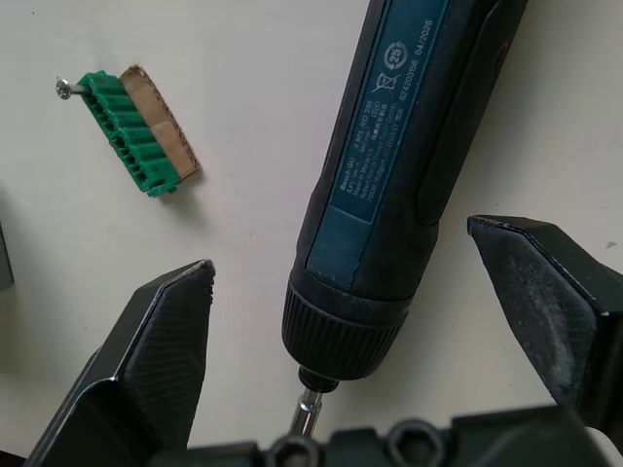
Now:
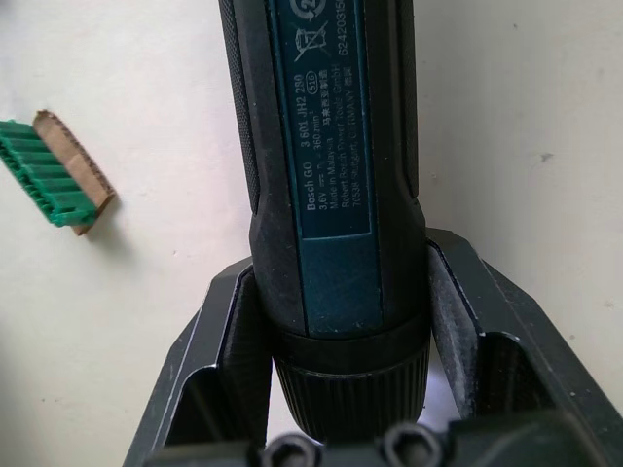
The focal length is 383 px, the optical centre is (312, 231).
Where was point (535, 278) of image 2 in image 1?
hidden
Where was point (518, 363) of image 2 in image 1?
on the gripper
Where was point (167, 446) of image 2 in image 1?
on the gripper
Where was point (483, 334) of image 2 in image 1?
on the gripper
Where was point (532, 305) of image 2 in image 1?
on the gripper
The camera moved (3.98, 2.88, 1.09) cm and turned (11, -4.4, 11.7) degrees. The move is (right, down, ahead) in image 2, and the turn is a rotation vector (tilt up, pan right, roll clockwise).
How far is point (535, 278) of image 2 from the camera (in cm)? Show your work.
Same point in image 1: hidden, so can't triangulate
Depth ≈ 10.3 cm
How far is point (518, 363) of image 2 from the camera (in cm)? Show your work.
Same point in image 1: it moves with the camera, so can't triangulate
Depth ≈ 5.8 cm
